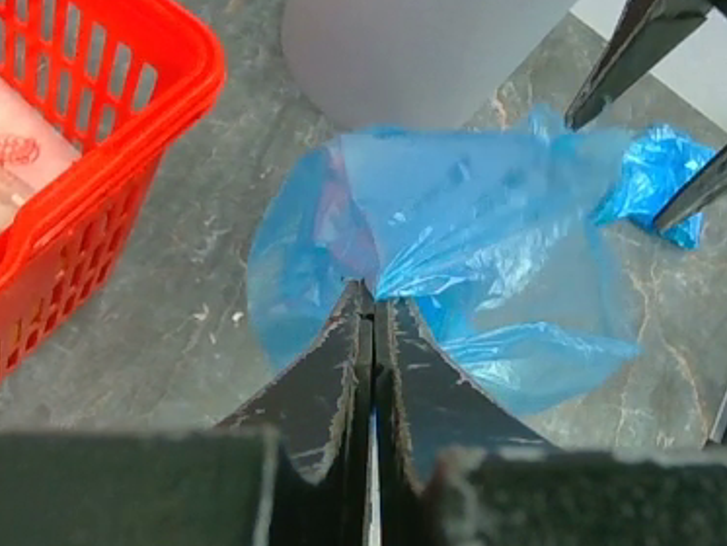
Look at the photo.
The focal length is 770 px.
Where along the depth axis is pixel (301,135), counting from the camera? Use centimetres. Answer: About 62.0 centimetres.
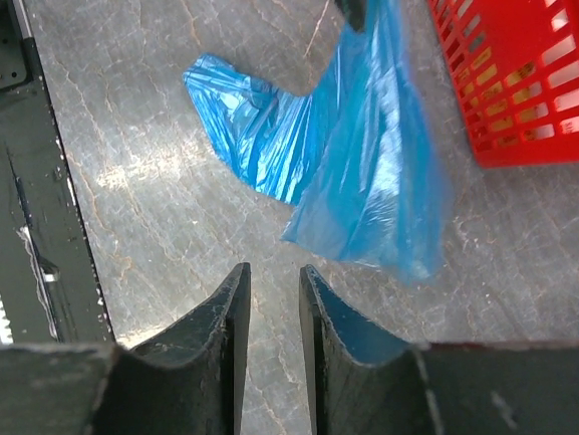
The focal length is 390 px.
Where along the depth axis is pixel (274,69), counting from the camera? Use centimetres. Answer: About 43.7 centimetres.
